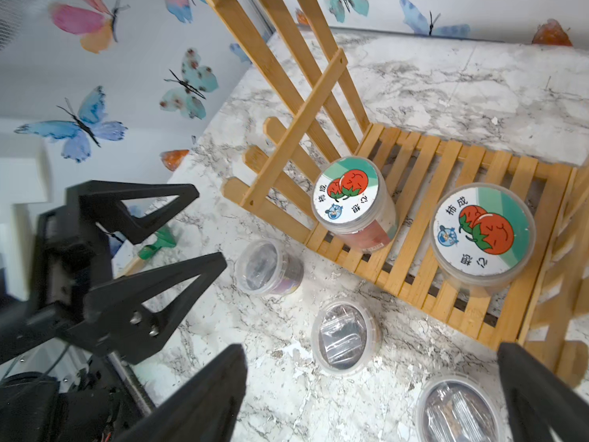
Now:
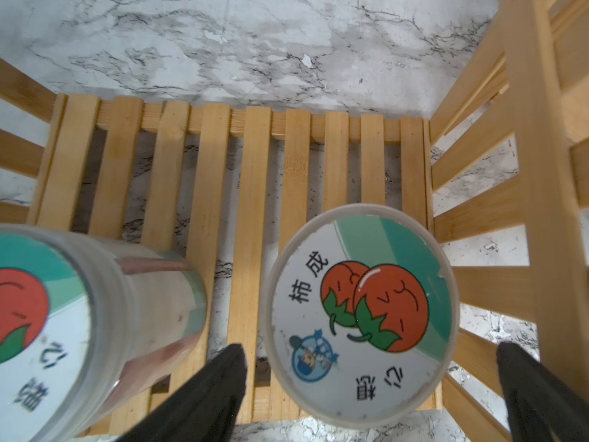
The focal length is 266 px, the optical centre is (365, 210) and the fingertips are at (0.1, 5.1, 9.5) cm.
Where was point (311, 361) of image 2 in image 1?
[445, 238]
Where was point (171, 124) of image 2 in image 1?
[409, 143]
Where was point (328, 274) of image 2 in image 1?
[465, 207]
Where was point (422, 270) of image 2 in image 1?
[517, 224]
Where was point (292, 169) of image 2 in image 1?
[463, 179]
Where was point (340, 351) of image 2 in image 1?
[460, 240]
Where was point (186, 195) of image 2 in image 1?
[403, 179]
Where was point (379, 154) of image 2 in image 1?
[526, 183]
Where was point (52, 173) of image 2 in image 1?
[358, 153]
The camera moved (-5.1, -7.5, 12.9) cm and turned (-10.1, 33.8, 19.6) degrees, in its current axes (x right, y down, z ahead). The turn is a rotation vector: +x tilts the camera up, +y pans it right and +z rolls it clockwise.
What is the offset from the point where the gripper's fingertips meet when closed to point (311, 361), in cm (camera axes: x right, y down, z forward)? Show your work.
Same point in image 1: (445, 238)
Lens distortion: small
Corrected for the turn = (445, 238) rotated by (10.1, -33.8, -19.6) degrees = (283, 189)
Parallax in y = 189 - 361 = -172 px
Pixels from centre = 189 - 210 = -21 px
Depth = (focal length * move down - pixels from centre * move ahead) / parallax = (266 * (-7.5) - (-21) * 12.9) / (-172) = (-1995 - (-270.9)) / (-172) = -1724.1 / (-172) = 10.0 cm
Right of the camera ~ -2.1 cm
Down from the camera ~ 5.3 cm
Offset = (right, down, depth) - fingertips = (-2.1, 5.3, 10.0) - (0.1, 5.1, 9.5) = (-2.2, 0.2, 0.5) cm
Between the fingers? maybe
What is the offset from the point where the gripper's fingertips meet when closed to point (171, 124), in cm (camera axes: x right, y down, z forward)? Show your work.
Same point in image 1: (409, 143)
Lens distortion: small, but non-square pixels can throw off triangulation
Depth by eye ~ 20.2 cm
Right of the camera ~ -14.8 cm
Down from the camera ~ -6.2 cm
Offset = (right, down, depth) - fingertips = (-14.8, -6.2, 20.2) - (0.1, 5.1, 9.5) = (-14.9, -11.3, 10.7) cm
Between the fingers? no
